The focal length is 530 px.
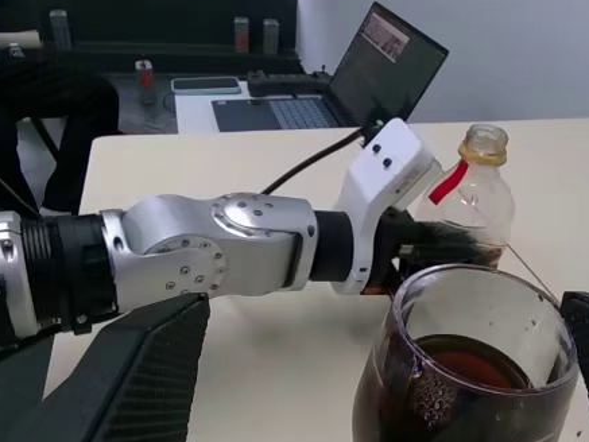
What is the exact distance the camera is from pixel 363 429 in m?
0.193

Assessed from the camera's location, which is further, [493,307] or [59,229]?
[59,229]

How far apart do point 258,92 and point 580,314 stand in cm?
101.1

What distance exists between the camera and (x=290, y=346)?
1.274 feet

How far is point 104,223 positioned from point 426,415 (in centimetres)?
21.1

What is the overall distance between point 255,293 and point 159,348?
26.2 centimetres

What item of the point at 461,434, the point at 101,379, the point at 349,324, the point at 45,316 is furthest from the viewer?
the point at 349,324

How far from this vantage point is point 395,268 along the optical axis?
0.365m

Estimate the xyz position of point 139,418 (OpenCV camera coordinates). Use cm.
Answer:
(-2.0, 2.6, 6.9)

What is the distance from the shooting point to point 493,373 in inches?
7.47

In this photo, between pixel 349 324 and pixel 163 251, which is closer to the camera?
pixel 163 251

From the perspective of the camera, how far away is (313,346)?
389 millimetres

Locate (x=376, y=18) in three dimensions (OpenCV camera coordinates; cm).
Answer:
(16.8, -41.0, 108.9)

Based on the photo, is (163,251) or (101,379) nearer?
(101,379)

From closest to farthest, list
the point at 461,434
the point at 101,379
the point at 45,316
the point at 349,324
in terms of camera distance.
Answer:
the point at 101,379 < the point at 461,434 < the point at 45,316 < the point at 349,324

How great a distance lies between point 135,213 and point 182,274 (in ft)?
0.142

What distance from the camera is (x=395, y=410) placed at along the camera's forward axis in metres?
0.175

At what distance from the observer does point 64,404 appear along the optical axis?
0.064 m

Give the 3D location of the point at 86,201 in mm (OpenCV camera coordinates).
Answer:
(-209, -19, 551)

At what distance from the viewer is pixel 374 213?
1.090 feet

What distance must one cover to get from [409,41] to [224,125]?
0.383 metres

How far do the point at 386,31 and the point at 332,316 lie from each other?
798 mm

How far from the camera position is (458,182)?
359mm
